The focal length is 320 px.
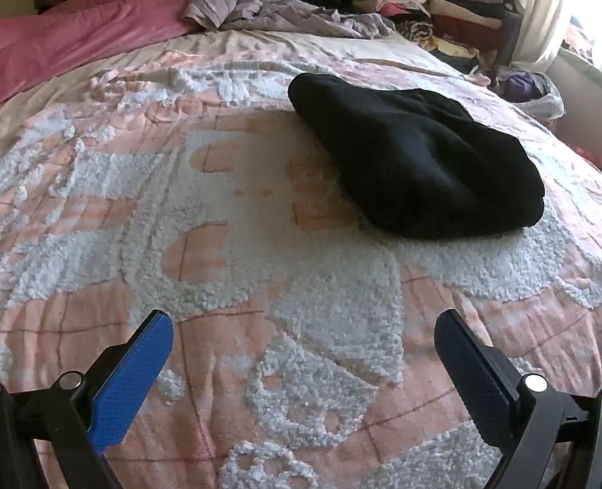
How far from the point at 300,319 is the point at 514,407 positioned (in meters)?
0.130

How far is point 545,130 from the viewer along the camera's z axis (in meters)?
0.508

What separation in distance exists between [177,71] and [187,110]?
0.492ft

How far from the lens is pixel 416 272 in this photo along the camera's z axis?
0.679 ft

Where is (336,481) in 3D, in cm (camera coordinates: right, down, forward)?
(1.7, 11.4, 12.3)

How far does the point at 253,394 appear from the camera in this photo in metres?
0.147

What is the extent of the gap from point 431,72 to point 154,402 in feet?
2.724

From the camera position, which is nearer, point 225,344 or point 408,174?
point 225,344

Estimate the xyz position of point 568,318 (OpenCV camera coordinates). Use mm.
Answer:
(222, 66, 195)

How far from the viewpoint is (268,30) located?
841 mm

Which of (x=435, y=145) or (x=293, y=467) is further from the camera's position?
(x=435, y=145)

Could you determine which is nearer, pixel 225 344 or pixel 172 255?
pixel 225 344

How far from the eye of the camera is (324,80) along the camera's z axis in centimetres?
32.2

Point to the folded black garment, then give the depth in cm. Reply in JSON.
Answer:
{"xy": [412, 165], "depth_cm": 19.6}

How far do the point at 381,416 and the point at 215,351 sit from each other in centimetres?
9.3

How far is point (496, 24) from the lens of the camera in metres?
1.319

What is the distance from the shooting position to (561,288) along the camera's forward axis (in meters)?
0.214

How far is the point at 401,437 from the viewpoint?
0.140 meters
